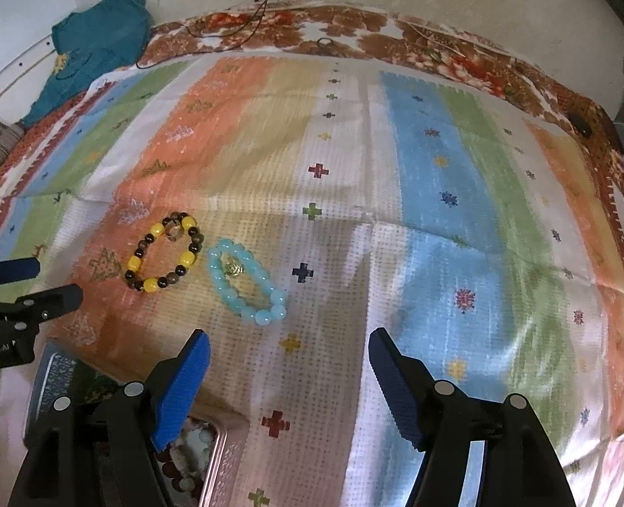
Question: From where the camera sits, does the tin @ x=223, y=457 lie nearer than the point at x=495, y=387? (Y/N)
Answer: Y

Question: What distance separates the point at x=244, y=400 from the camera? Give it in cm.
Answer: 16.6cm

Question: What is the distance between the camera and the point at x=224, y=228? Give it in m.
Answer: 0.233m

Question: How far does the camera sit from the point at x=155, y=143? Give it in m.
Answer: 0.297m

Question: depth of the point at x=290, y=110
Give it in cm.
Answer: 33.0cm

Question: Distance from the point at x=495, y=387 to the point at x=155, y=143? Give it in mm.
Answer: 456mm

